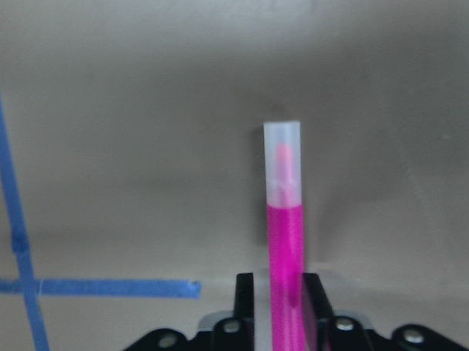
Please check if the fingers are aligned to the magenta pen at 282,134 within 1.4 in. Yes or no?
No
